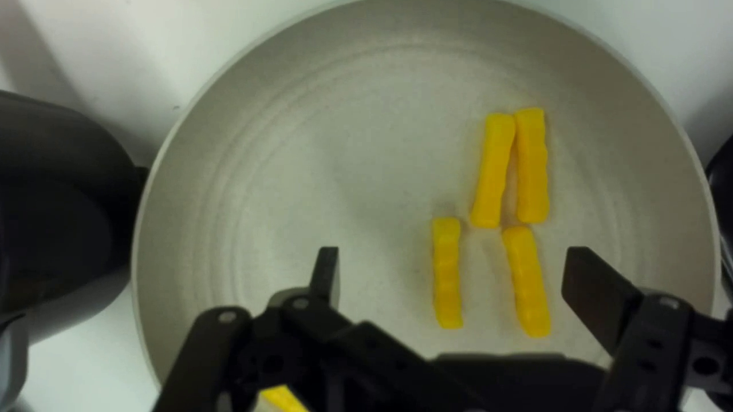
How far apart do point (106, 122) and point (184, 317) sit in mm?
103

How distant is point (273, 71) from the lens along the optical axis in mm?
182

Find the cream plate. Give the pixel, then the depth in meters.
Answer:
(321, 143), 0.198 meters

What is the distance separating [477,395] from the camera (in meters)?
0.08

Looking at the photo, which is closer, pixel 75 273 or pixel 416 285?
pixel 75 273

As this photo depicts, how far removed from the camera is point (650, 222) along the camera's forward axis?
185 millimetres

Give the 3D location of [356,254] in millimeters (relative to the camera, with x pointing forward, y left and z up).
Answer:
(204, 6, -23)

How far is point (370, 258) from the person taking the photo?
0.670 ft

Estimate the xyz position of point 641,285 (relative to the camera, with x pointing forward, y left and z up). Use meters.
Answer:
(0.191, -0.124, -0.036)

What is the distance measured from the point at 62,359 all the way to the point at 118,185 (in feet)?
0.37

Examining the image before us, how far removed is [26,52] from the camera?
20.3 centimetres

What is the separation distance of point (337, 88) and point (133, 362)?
0.18m

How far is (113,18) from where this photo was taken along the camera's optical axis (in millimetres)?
200

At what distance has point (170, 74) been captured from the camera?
20.2 cm

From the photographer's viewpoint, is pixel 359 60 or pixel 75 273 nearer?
pixel 75 273

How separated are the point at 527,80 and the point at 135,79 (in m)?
0.18

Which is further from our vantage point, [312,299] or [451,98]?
[451,98]

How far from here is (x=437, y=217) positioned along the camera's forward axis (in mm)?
200
